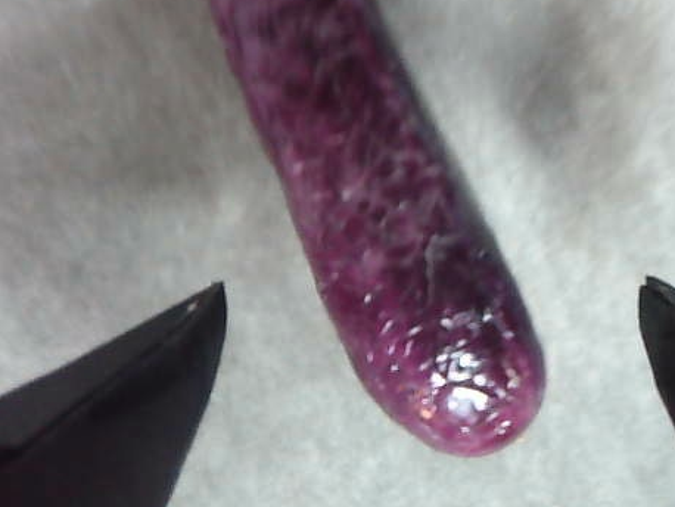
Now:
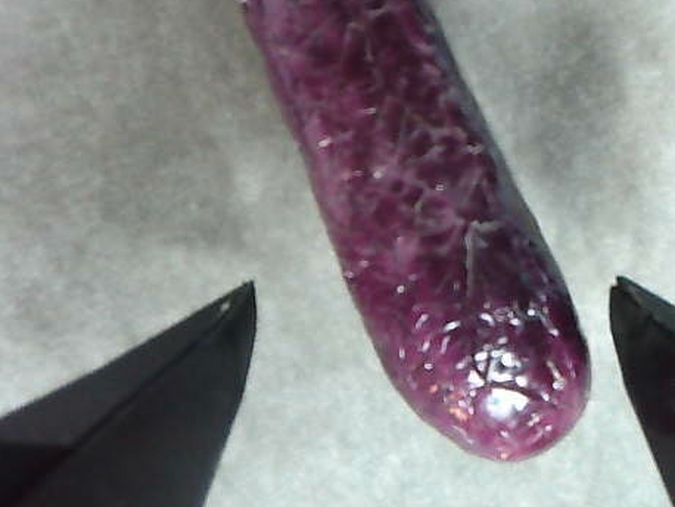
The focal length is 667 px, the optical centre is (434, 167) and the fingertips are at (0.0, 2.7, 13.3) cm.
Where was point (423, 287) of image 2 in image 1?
[388, 296]
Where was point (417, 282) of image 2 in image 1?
[383, 291]
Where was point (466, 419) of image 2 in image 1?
[430, 416]
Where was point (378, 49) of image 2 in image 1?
[345, 85]
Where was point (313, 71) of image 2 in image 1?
[287, 105]
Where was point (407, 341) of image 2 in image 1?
[374, 345]
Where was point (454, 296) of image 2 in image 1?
[417, 304]
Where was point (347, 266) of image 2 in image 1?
[319, 278]
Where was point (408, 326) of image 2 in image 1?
[375, 332]
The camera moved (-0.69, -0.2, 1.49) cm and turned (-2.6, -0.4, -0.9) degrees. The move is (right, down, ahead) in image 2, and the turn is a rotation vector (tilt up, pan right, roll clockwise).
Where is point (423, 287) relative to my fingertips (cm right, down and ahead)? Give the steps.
In image 1: (388, 296)
Lens distortion: small
Corrected for the turn = (388, 296) rotated by (2.6, 0.4, 0.9) degrees = (391, 264)
Disparity in x = 391 - 423 = -32 px
Pixels from centre = 391 - 434 = -43 px
Depth = (focal length * move right - pixels from centre * move ahead) / disparity = (667 * (-0.69) - (-43) * 1.49) / (-32) = (-460.23 - (-64.07)) / (-32) = -396.16 / (-32) = 12.4 cm
Right of the camera = (x - centre x) * depth / focal length = (423 - 434) * 12.4 / 667 = -0.2 cm
Down from the camera = (y - centre y) * depth / focal length = (287 - 167) * 12.4 / 667 = 2.2 cm
Offset = (right, down, depth) - fingertips = (-0.2, 2.2, 12.4) - (0.0, 2.7, 13.3) = (-0.2, -0.5, -0.9) cm
If I closed now, would that point be between the fingertips? yes
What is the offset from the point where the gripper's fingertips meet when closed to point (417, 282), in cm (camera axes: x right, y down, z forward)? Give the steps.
In image 1: (383, 291)
Lens distortion: small
Corrected for the turn = (383, 291) rotated by (2.6, 0.4, 0.9) degrees = (386, 259)
Disparity in x = 386 - 417 = -31 px
Pixels from centre = 386 - 434 = -48 px
Depth = (focal length * move right - pixels from centre * move ahead) / disparity = (667 * (-0.69) - (-48) * 1.49) / (-31) = (-460.23 - (-71.52)) / (-31) = -388.71 / (-31) = 12.5 cm
Right of the camera = (x - centre x) * depth / focal length = (417 - 434) * 12.5 / 667 = -0.3 cm
Down from the camera = (y - centre y) * depth / focal length = (282 - 167) * 12.5 / 667 = 2.2 cm
Offset = (right, down, depth) - fingertips = (-0.3, 2.2, 12.5) - (0.0, 2.7, 13.3) = (-0.3, -0.5, -0.8) cm
If I closed now, would that point be between the fingertips? yes
